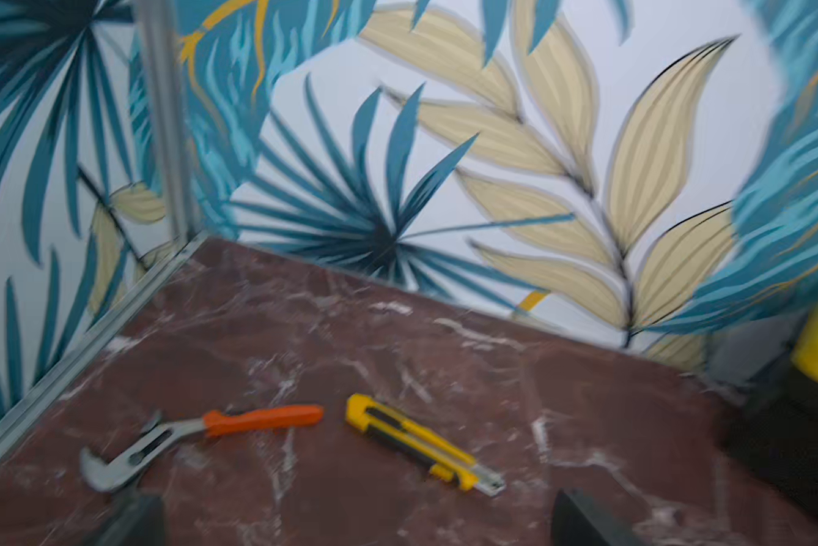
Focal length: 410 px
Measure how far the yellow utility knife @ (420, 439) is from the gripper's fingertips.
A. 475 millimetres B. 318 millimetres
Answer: B
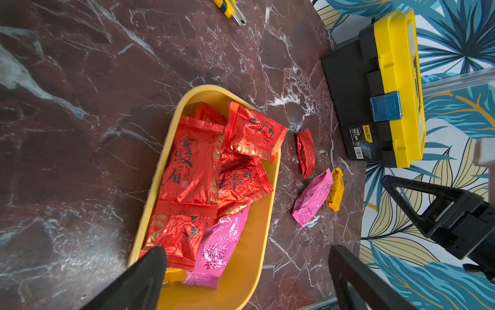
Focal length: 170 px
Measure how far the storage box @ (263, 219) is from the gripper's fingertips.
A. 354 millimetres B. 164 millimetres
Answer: B
